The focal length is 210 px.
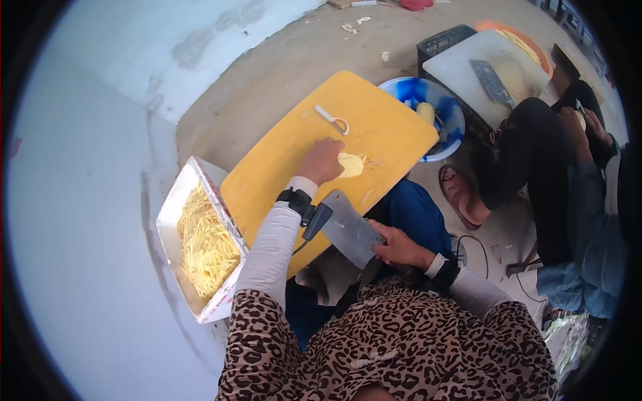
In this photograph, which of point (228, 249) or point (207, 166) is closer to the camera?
point (228, 249)

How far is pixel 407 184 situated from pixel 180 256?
36.83 inches

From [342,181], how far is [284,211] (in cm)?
21.9

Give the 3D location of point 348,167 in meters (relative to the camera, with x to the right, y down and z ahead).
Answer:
(0.063, -0.067, 0.496)

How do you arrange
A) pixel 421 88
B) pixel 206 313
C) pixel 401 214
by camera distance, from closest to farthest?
pixel 401 214 → pixel 206 313 → pixel 421 88

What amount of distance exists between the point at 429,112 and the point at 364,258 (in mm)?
602

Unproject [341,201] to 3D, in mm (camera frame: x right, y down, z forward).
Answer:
(46, 14, 485)

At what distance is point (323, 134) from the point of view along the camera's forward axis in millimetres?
555

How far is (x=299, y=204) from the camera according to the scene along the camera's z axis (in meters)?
0.326

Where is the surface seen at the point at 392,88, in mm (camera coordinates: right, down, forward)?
(280, -424, 704)

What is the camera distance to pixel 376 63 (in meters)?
0.862

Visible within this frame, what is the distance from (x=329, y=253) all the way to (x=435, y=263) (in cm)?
46.4

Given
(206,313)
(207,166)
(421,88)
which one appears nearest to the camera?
(206,313)

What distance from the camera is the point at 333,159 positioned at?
39.0cm

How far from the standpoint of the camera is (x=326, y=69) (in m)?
0.976

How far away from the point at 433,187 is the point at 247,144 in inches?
36.47

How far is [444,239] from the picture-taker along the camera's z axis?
17.89 inches

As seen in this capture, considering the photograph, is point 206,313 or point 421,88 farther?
point 421,88

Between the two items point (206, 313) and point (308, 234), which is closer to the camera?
point (308, 234)

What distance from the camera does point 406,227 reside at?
447mm

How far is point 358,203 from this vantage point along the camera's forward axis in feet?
1.575

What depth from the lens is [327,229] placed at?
48.3 cm

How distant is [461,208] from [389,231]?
1.253 feet
